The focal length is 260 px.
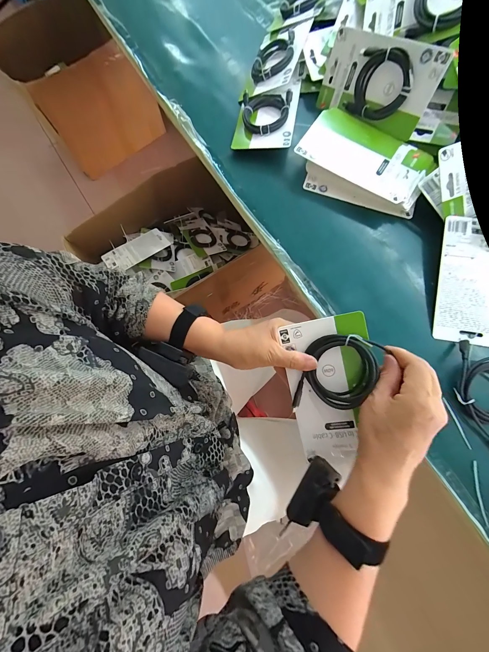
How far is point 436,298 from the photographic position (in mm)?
373

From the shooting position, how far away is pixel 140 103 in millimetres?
1181

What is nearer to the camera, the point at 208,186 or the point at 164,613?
the point at 164,613

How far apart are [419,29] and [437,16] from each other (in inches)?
0.83

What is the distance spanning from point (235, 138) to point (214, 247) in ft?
1.243

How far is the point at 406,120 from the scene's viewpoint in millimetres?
396

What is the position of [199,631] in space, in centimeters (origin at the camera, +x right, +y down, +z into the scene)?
(-4.5, 30.5, 25.9)

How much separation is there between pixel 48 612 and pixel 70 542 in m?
0.028

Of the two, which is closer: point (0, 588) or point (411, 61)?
point (0, 588)

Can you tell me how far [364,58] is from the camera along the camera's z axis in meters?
0.396

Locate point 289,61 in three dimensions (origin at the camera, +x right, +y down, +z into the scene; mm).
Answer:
(77, -458, 448)

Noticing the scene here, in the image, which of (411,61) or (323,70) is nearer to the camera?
(411,61)

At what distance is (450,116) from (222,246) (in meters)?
0.578

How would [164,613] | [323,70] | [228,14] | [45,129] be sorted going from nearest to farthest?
1. [164,613]
2. [323,70]
3. [228,14]
4. [45,129]

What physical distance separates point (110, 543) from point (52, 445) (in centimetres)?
7.6

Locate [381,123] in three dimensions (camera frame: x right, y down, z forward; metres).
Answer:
(0.221, -0.325, 0.415)

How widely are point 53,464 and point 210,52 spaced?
72.0cm

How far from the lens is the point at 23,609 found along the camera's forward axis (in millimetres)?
123

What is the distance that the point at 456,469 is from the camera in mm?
326

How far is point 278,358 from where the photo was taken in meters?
0.302

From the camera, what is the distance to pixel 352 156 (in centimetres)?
41.3

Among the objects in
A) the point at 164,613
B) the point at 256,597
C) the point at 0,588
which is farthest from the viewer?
the point at 256,597

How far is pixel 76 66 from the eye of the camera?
3.158ft
